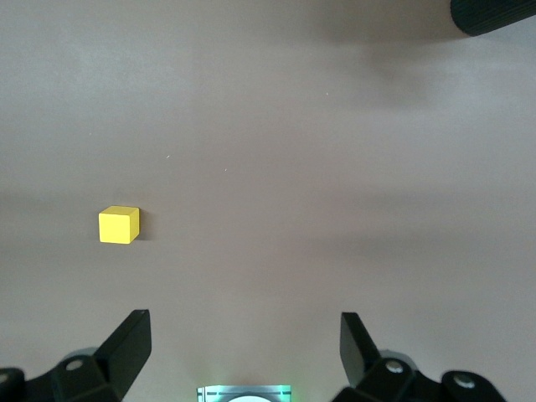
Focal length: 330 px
Query: How far do the fingertips need to slide left or right to match up with the yellow block?
Result: left: 9.1 in
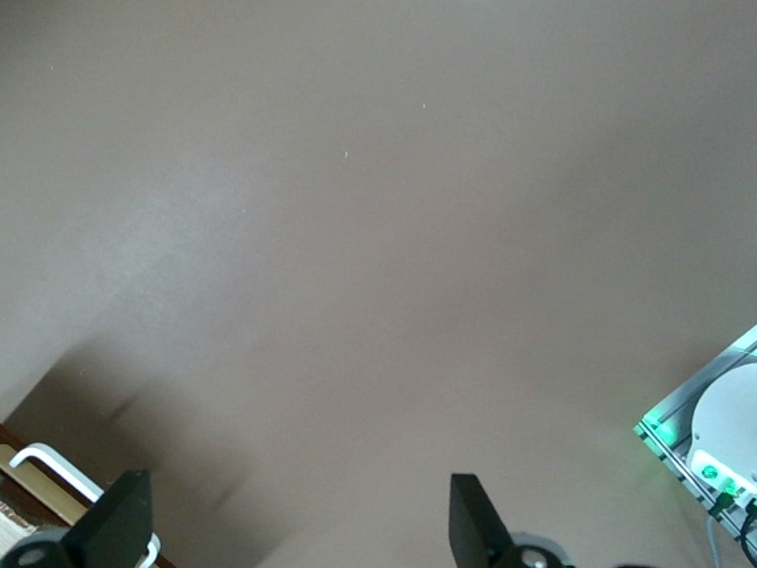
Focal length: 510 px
Query: How far do the fingertips need to slide left or right to match up with the white U-shaped handle?
Result: left: 11.1 in
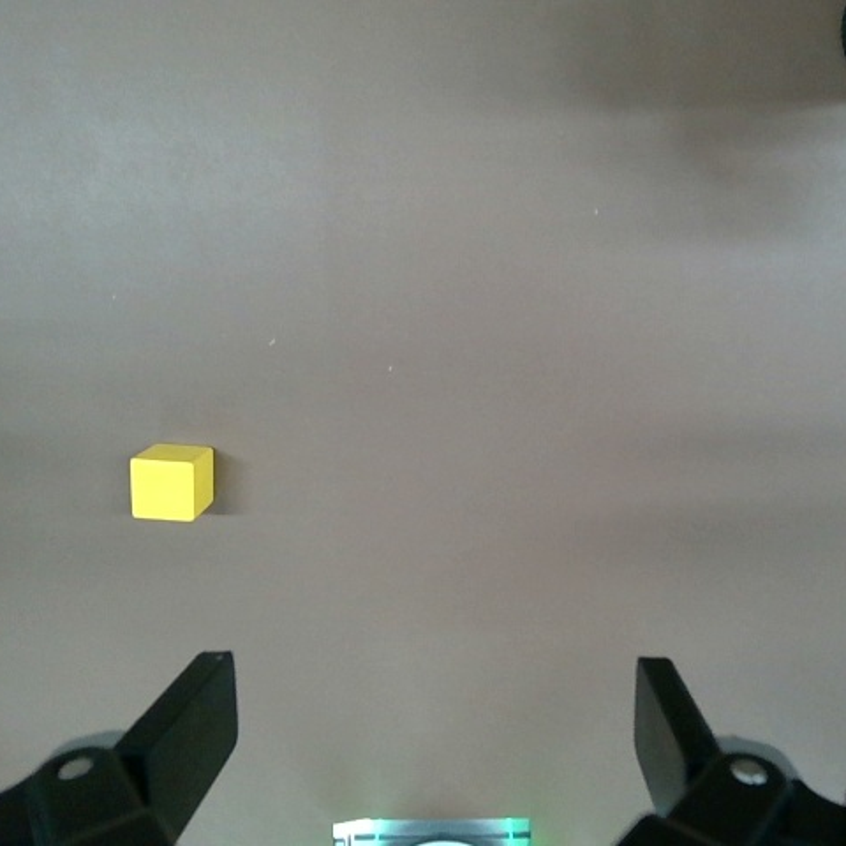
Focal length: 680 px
Query: How far do the fingertips need to slide left or right to match up with the yellow block?
Result: left: 9.2 in
